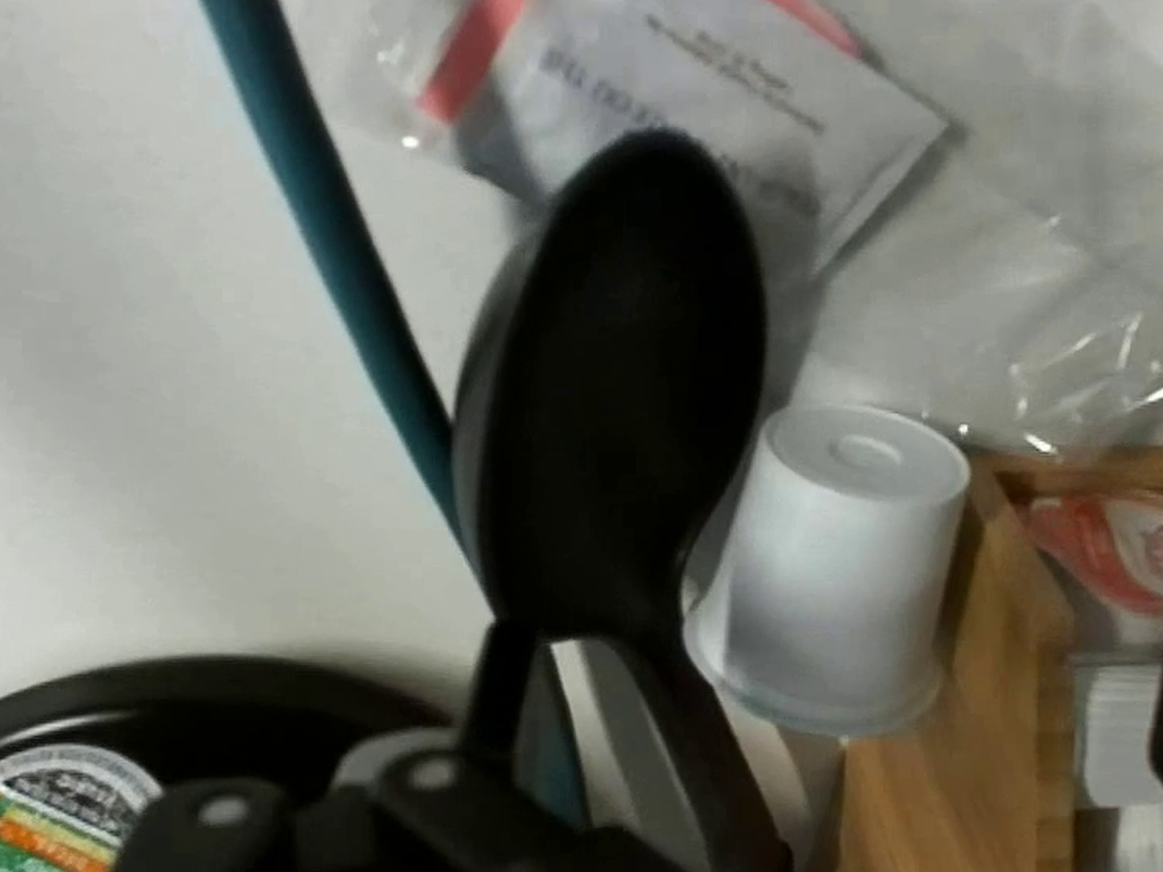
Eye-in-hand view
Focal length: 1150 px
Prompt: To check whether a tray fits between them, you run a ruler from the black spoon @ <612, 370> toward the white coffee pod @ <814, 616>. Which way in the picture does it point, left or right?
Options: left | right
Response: right

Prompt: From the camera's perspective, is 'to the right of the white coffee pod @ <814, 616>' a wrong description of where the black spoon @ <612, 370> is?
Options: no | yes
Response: yes

